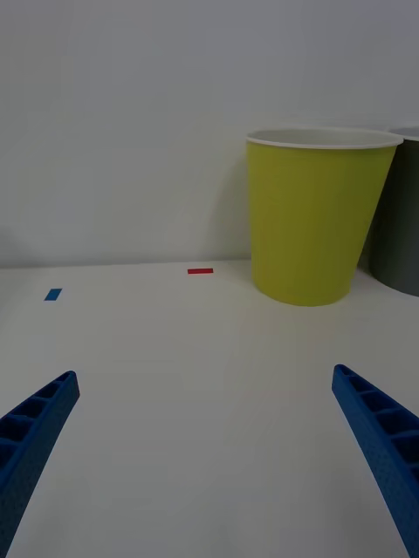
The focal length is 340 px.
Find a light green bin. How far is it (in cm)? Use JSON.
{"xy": [315, 219], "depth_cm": 42.6}
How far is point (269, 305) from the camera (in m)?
0.503
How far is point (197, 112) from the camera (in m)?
0.534
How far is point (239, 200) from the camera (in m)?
0.602
